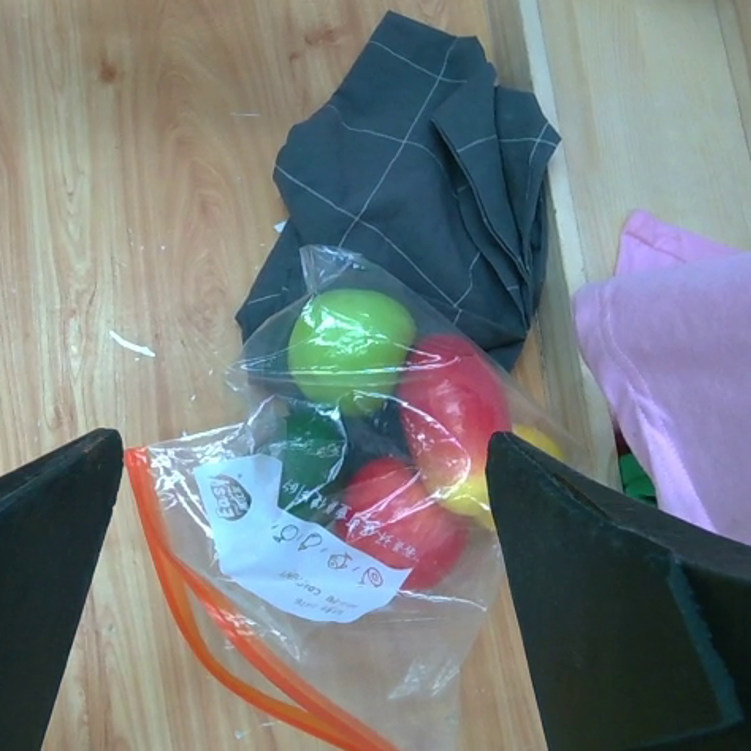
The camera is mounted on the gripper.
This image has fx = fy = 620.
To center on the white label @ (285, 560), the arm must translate left.
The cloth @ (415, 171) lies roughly 33 centimeters from the fingertips.
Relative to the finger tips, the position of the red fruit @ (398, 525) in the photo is lower.
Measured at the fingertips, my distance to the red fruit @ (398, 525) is 18 centimeters.
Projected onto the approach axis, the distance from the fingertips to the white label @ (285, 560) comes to 5 centimeters.
